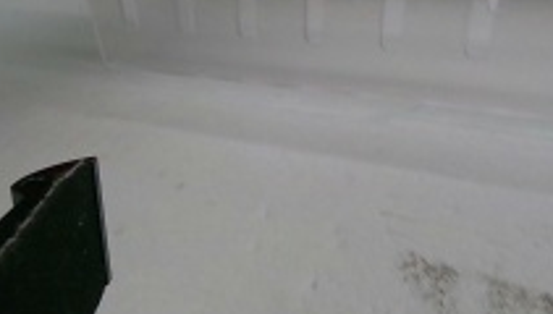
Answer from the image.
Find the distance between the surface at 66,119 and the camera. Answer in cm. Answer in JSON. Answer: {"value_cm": 30.0}
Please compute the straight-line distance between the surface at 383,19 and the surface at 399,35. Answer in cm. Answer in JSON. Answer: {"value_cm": 1.0}
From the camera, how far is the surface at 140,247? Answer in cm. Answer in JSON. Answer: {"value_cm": 20.5}
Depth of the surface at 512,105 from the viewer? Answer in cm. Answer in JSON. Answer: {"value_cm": 25.2}
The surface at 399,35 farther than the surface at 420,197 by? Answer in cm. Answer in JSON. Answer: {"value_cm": 4.9}
